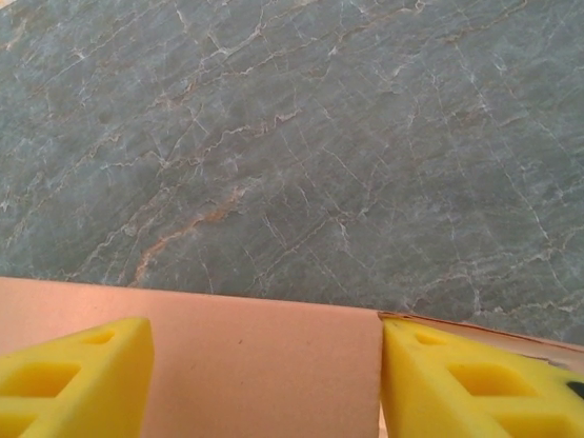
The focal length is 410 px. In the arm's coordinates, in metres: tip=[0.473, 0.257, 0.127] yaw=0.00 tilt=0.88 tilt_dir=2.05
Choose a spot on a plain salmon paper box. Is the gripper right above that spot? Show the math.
Plain salmon paper box: pixel (247, 366)
Going straight down, the gripper lands at: (263, 336)
Gap right in the image ≈ -0.004 m
Gap up in the image ≈ -0.007 m
Image right, in the arm's axes = (cos(yaw), sin(yaw)) = (cos(0.00), sin(0.00)) = (1.000, 0.000)
Image up, in the arm's axes = (-sin(yaw), cos(yaw)) = (0.000, 1.000)
Move = gap right × image right + gap up × image up = -0.004 × (1.000, 0.000) + (-0.007) × (0.000, 1.000) = (-0.004, -0.007) m
Target = tip + move = (0.473, 0.257) + (-0.004, -0.007) = (0.469, 0.250) m
Distance to move = √((-0.004)² + (-0.007)²) = 0.008 m
Lined up (within 0.02 m)? 0.008 < 0.02, so yes
